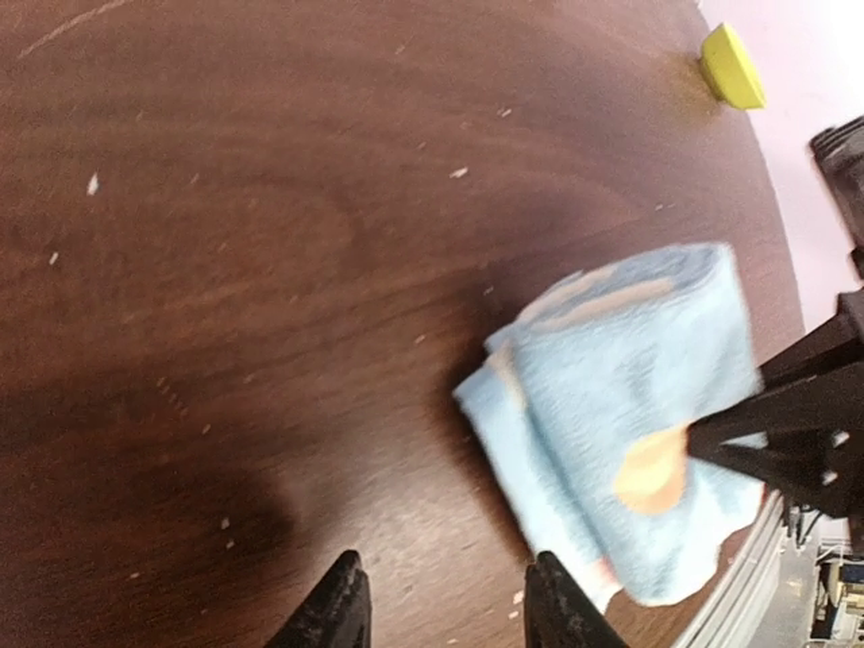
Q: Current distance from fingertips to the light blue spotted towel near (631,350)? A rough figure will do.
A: 8 centimetres
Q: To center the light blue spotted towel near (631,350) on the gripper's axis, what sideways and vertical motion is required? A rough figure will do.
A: right: 5 centimetres, up: 3 centimetres
